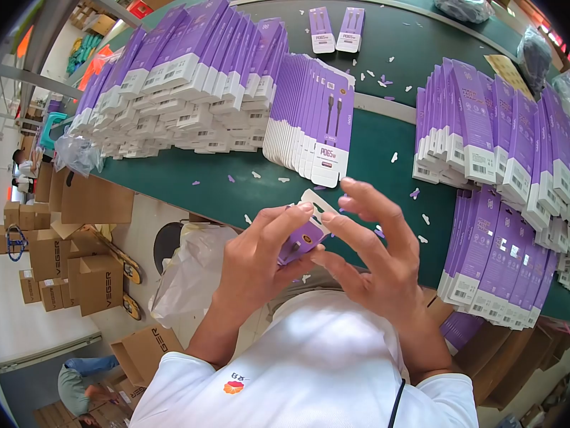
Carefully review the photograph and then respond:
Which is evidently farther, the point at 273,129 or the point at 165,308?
the point at 165,308

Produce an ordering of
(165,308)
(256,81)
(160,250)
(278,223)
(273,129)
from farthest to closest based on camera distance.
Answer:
(160,250), (165,308), (273,129), (256,81), (278,223)

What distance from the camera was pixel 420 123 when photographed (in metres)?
0.328

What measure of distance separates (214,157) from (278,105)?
193 mm

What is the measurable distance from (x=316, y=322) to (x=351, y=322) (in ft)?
0.217

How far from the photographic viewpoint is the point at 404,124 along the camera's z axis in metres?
0.360

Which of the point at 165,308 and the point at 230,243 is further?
the point at 165,308

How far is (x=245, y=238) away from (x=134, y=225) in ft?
5.927

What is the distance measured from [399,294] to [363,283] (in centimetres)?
4.4

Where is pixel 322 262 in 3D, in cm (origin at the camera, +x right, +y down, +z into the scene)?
(4.0, 5.0, 22.2)

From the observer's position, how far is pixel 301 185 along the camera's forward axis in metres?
0.406

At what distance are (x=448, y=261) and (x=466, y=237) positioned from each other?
59 millimetres

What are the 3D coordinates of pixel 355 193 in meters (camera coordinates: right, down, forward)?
(0.066, -0.020, 0.200)

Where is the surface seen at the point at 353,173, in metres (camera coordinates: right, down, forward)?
(0.125, -0.074, 0.381)

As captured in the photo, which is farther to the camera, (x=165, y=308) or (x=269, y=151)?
(x=165, y=308)

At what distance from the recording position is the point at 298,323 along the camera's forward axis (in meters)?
0.361

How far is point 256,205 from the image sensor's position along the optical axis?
42.7 centimetres

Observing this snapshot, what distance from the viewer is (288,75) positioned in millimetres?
361

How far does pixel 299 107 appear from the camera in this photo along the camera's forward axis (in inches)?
14.24

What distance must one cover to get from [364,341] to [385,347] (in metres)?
0.042

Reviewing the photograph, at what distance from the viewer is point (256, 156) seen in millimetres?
437

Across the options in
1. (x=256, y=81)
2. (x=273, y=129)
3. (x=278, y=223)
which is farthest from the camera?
(x=273, y=129)

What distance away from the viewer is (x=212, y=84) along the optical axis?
259 millimetres
